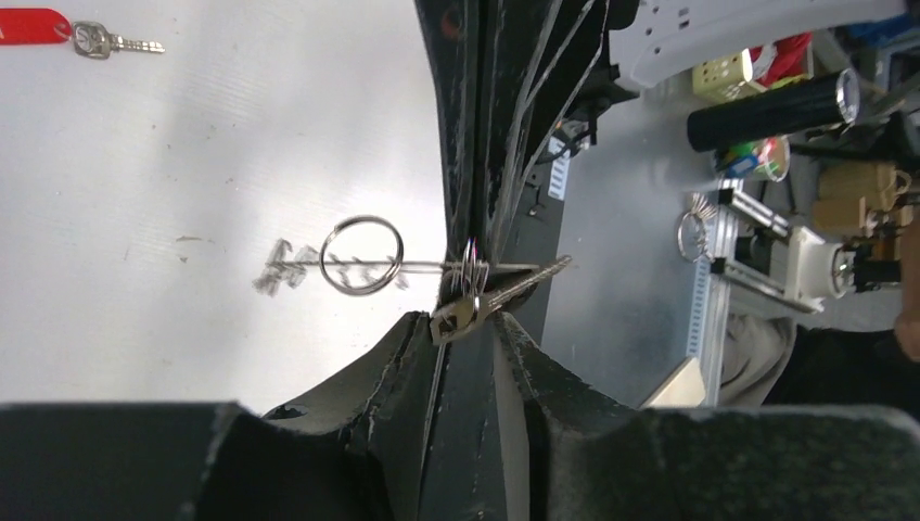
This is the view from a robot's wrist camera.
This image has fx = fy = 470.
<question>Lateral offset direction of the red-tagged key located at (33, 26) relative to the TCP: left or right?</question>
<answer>left</answer>
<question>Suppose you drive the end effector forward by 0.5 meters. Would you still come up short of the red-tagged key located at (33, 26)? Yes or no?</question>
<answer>no</answer>
